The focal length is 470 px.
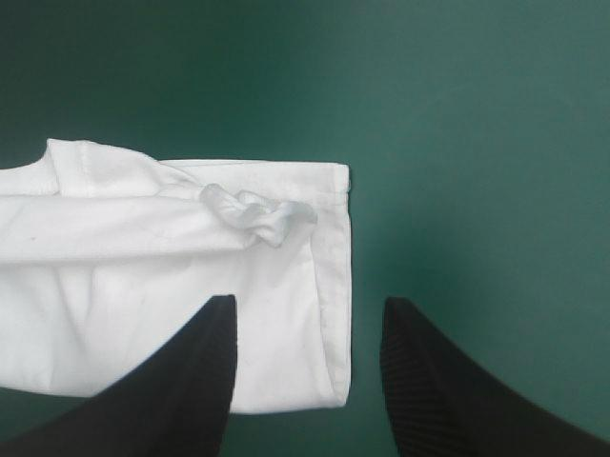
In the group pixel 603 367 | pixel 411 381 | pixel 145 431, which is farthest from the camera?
pixel 603 367

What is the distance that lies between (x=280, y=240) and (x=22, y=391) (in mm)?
216

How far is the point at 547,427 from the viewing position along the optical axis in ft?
0.221

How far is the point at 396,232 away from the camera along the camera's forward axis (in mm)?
273

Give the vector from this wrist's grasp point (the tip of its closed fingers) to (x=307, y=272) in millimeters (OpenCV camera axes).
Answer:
(1, 7, 156)

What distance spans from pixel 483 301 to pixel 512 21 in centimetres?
15.6

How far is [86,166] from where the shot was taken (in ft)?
1.034

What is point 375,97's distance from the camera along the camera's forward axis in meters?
0.279

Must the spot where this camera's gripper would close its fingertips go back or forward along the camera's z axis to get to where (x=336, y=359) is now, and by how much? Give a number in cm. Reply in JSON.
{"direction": "forward", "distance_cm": 14.6}

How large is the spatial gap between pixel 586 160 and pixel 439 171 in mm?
74

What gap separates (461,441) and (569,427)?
0.016 m

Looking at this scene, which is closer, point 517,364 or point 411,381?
point 411,381

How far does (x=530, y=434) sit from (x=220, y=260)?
0.800 feet

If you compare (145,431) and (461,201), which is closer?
(145,431)

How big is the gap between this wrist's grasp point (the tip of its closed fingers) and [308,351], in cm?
16.0

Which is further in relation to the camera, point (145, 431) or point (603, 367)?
point (603, 367)

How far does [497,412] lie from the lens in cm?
7.1

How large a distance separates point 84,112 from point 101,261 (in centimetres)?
10.2

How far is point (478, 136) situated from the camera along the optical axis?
10.42 inches

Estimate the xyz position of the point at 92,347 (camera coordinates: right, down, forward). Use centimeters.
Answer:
(-13.8, 9.2, 31.0)

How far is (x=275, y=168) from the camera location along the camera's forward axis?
0.942 ft

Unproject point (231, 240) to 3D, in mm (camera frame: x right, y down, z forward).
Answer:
(-44, 21, 284)

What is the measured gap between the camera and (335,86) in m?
0.285

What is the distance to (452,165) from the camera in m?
0.267

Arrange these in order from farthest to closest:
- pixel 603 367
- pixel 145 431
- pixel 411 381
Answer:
pixel 603 367 → pixel 411 381 → pixel 145 431

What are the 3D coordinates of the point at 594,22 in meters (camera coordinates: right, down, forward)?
(0.155, -0.099, 0.253)

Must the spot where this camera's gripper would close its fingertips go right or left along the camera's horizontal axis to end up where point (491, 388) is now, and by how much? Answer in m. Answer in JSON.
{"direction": "right", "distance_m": 0.030}
